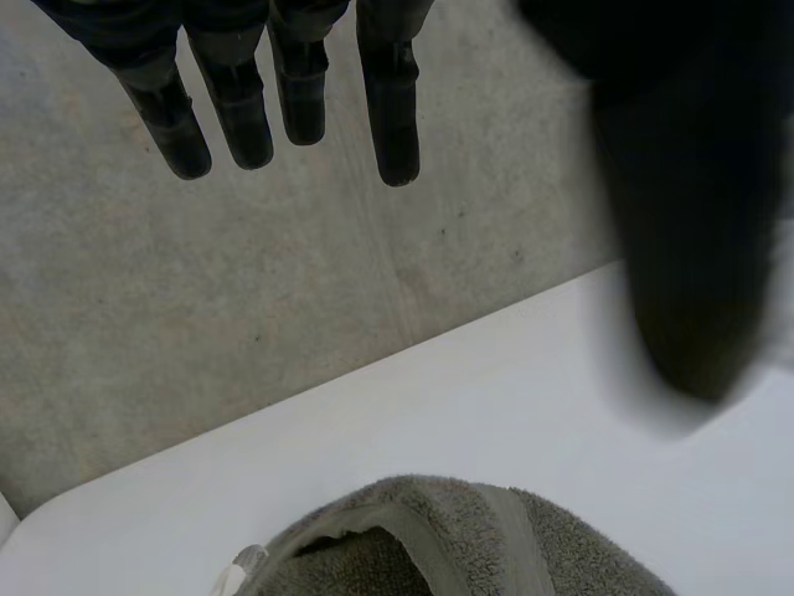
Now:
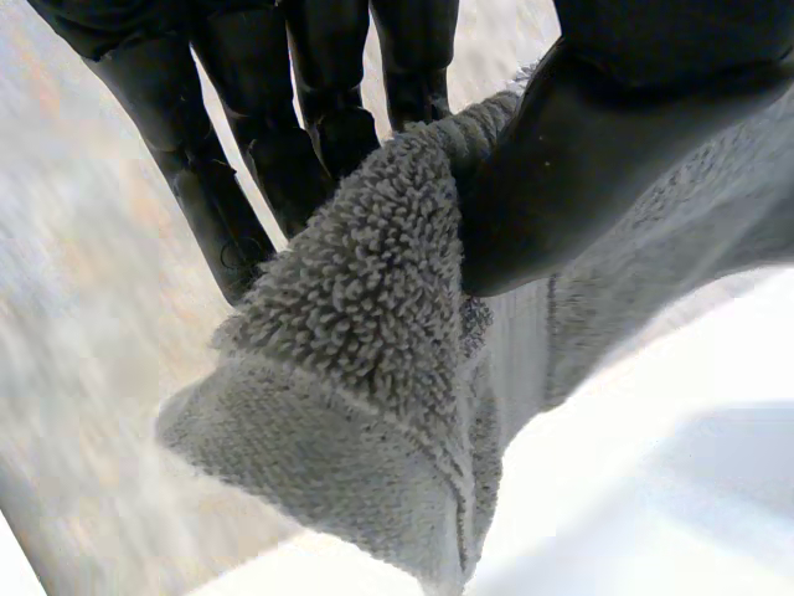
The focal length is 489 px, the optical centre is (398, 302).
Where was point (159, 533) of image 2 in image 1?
[87, 417]
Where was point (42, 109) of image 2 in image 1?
out of view
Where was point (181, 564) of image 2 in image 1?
[108, 444]
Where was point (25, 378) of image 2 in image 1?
out of view
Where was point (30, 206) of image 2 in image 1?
out of view
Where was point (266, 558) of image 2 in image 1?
[185, 443]
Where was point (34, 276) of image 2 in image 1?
out of view
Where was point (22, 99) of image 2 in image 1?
out of view
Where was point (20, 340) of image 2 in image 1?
out of view
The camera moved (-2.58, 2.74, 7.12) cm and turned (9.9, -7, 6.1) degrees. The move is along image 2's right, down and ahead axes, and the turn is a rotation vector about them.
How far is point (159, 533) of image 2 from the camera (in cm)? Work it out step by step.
In image 1: (87, 417)
Lens distortion: small
Corrected for the turn = (87, 417) rotated by (-9.9, 7, -6.1) degrees = (167, 530)
Shift in x = 167 - 159 = 8 px, too small to triangulate
Depth ~ 55.9 cm
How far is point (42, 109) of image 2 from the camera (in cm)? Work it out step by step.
In image 1: out of view, so can't triangulate
Depth ~ 53.0 cm
